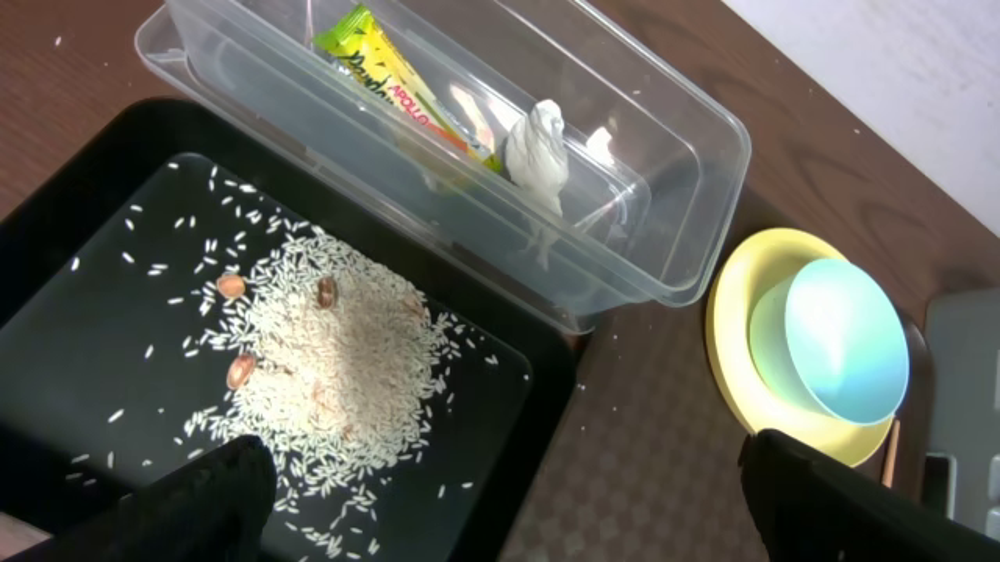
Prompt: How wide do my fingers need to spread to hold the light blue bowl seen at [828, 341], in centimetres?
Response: 11.6 cm wide.

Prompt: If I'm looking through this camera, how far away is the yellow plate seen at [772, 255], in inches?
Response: It's 16.7 in away.

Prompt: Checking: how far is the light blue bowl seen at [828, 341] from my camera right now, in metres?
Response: 0.406 m, roughly.

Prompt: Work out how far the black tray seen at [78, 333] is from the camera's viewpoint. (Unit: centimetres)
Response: The black tray seen at [78, 333] sits about 25.2 cm away.

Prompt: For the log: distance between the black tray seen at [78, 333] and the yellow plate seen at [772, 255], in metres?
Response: They're about 0.474 m apart.

